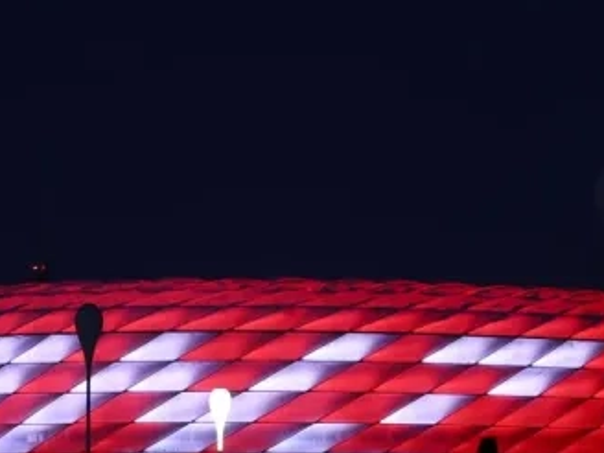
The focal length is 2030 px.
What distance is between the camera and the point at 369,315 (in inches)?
2256

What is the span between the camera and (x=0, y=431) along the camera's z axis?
56378mm

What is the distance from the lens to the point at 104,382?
56572mm

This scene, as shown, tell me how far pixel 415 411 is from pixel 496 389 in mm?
2525

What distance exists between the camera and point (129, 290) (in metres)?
59.0

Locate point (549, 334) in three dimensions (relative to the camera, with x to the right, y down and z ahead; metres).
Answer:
(7.13, 3.10, 58.55)

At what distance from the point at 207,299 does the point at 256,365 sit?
2668 millimetres

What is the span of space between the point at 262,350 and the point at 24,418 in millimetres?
6864

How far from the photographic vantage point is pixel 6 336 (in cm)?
5810

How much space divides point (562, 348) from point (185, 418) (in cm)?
1124

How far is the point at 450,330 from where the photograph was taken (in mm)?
57568

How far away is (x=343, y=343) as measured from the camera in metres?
56.7

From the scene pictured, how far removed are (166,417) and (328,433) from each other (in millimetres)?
4481

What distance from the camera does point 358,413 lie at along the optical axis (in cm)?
5597

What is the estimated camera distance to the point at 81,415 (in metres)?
55.8

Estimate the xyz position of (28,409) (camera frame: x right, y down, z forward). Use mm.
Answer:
(-7610, 5095, 56321)

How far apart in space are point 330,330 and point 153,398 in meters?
5.30

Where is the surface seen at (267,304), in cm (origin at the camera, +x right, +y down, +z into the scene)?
(-96, 221, 5745)
